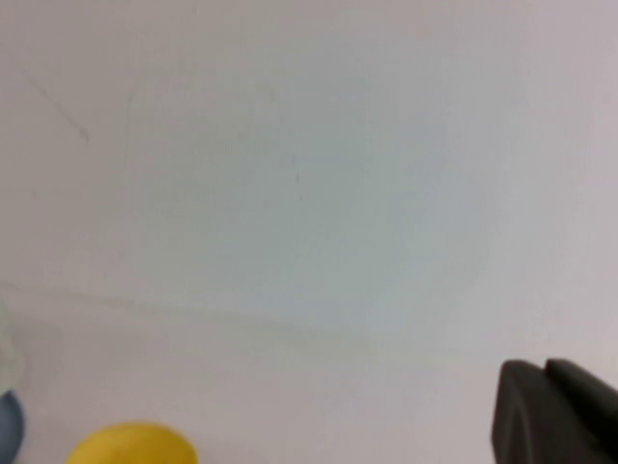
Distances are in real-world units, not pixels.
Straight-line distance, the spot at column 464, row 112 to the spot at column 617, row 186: 0.176 m.
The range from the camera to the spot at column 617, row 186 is 0.590 m.
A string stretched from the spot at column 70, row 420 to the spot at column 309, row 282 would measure 0.272 m.
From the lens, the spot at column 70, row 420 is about 0.498 m away.
